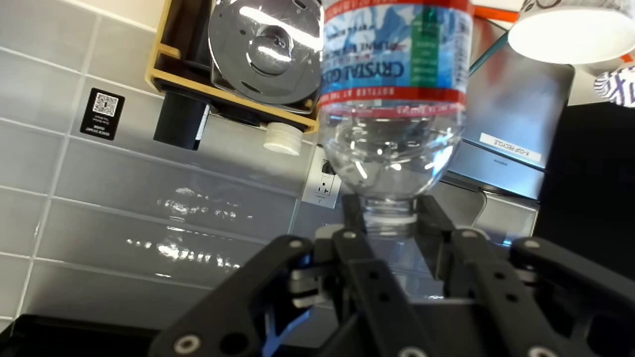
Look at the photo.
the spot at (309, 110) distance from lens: 18.1 inches
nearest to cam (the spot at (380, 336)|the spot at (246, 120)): The spot at (380, 336)
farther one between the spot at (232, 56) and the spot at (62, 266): The spot at (62, 266)
